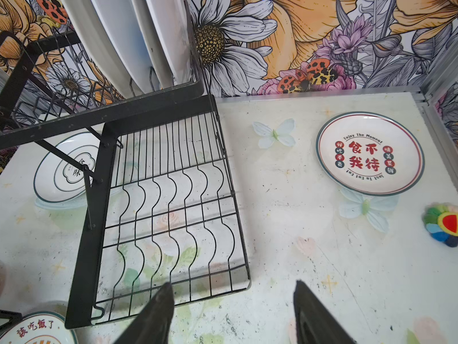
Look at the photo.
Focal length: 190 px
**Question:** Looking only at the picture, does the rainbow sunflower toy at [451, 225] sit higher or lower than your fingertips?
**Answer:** higher

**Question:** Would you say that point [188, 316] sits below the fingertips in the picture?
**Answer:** yes

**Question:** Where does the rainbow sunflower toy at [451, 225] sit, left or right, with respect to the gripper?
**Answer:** right

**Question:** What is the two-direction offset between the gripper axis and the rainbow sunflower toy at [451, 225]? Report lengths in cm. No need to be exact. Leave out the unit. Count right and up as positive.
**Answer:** 37, -12

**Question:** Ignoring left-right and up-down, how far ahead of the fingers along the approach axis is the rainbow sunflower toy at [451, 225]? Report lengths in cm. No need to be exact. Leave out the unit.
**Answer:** 19

